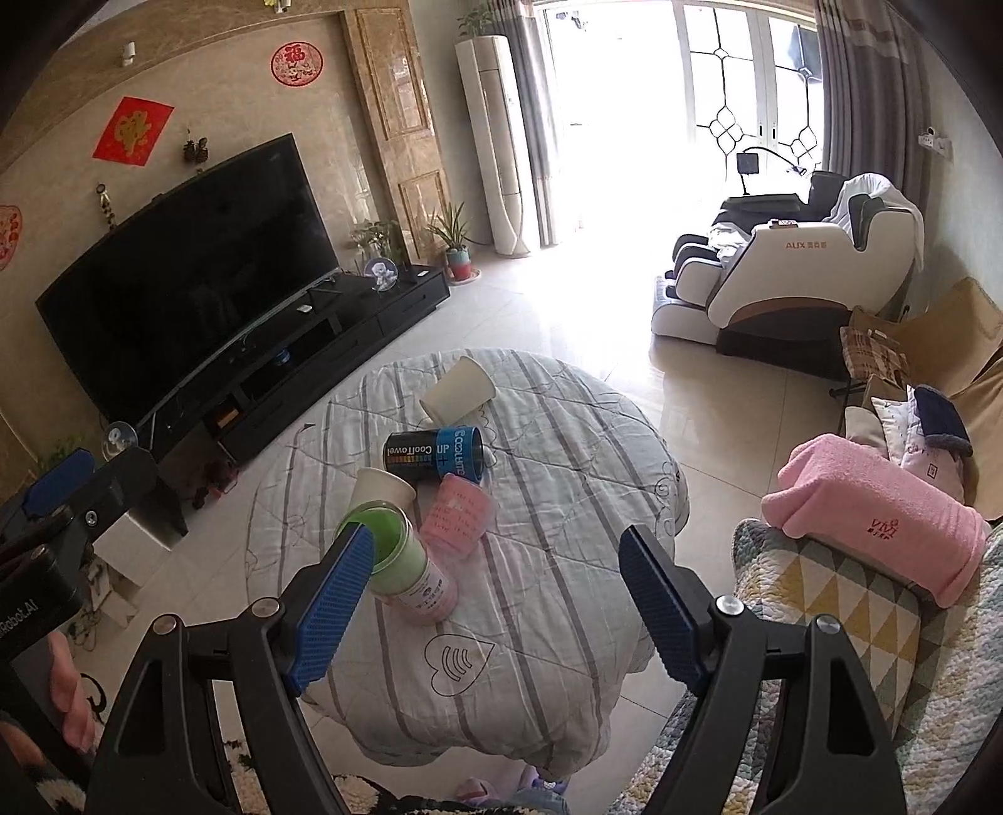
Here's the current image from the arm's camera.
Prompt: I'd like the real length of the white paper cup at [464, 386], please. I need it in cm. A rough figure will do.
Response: 9 cm

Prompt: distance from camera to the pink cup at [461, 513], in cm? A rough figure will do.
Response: 37 cm

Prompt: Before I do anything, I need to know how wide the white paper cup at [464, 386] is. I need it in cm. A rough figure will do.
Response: 6 cm

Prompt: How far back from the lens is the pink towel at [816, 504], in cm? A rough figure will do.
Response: 53 cm

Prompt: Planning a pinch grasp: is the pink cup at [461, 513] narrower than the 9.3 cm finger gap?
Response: yes

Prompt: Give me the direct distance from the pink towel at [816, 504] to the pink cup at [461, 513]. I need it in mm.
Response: 663 mm

